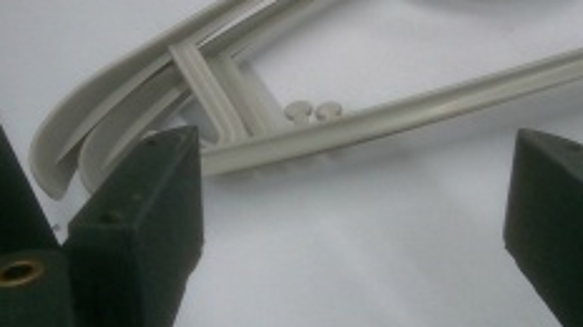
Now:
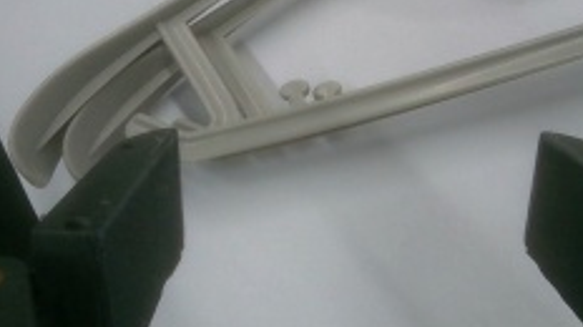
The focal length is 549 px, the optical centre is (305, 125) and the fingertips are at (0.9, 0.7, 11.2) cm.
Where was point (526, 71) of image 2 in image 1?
[517, 94]
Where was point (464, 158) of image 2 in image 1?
[458, 174]
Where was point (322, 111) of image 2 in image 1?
[324, 131]
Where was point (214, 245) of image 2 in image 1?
[222, 254]
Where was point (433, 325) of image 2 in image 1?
out of view
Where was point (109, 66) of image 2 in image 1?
[124, 84]
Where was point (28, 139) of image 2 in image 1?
[49, 151]
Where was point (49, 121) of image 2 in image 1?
[68, 135]
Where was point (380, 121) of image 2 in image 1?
[378, 141]
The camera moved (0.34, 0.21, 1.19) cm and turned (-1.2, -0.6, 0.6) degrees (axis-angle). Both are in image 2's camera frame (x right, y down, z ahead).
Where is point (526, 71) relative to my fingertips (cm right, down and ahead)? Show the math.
Same point in image 1: (517, 94)
Lens distortion: small, but the shift is too small to rely on once the turn is undone
Estimated depth ≈ 18.2 cm
Right of the camera = (x − centre x) × depth ÷ focal length = (526 − 305) × 18.2 ÷ 549 = 7.3 cm
Down from the camera = (y − centre y) × depth ÷ focal length = (71 − 125) × 18.2 ÷ 549 = -1.8 cm
From the fingertips = (right, down, depth) − fingertips = (7.3, -1.8, 18.2) − (0.9, 0.7, 11.2) = (6.4, -2.5, 7.0) cm
Would the fingertips close on that exact spot? no
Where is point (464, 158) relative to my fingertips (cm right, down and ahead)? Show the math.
Same point in image 1: (458, 174)
Lens distortion: small
Without the rotation = (458, 174) rotated by (1.2, 0.6, -0.6) degrees = (464, 161)
Shift in y = 161 − 158 = 3 px, too small to triangulate
Estimated depth ≈ 18.5 cm
Right of the camera = (x − centre x) × depth ÷ focal length = (464 − 305) × 18.5 ÷ 549 = 5.4 cm
Down from the camera = (y − centre y) × depth ÷ focal length = (158 − 125) × 18.5 ÷ 549 = 1.1 cm
From the fingertips = (right, down, depth) − fingertips = (5.4, 1.1, 18.5) − (0.9, 0.7, 11.2) = (4.5, 0.4, 7.3) cm
Would the fingertips close on that exact spot? no
